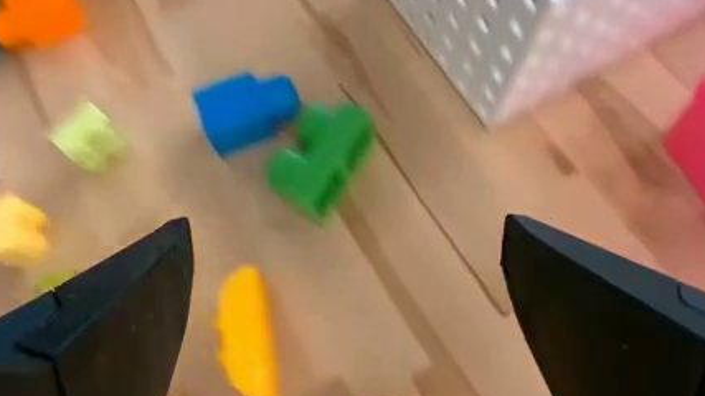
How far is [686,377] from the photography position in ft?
0.220

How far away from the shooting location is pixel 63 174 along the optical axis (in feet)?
1.072

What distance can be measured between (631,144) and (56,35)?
37.9cm

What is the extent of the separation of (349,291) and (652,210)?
17.5 cm

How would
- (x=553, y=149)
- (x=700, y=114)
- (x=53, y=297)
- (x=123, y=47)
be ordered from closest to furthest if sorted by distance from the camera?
(x=53, y=297)
(x=700, y=114)
(x=553, y=149)
(x=123, y=47)

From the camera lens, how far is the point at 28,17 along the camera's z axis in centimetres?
33.2

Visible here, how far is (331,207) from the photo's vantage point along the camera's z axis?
1.024 ft

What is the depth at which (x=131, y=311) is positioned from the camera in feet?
0.246

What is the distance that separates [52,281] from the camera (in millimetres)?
272

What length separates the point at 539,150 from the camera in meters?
0.325

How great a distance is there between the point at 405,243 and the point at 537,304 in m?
0.212

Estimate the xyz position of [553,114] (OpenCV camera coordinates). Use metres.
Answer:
(0.121, -0.051, 0.333)

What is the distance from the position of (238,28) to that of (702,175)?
29.1cm

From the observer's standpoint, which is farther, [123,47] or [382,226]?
[123,47]

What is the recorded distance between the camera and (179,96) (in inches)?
13.50

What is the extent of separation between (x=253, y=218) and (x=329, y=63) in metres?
0.114

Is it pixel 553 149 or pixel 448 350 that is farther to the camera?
pixel 553 149

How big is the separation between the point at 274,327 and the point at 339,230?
64mm

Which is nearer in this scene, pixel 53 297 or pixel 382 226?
pixel 53 297

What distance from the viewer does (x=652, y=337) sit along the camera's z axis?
0.072 meters

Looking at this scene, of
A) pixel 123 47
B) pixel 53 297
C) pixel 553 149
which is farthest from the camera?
pixel 123 47

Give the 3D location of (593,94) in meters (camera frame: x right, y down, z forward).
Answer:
(0.146, -0.063, 0.336)

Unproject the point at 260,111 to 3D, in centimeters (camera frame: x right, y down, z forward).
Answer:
(-5.3, -5.0, 30.4)
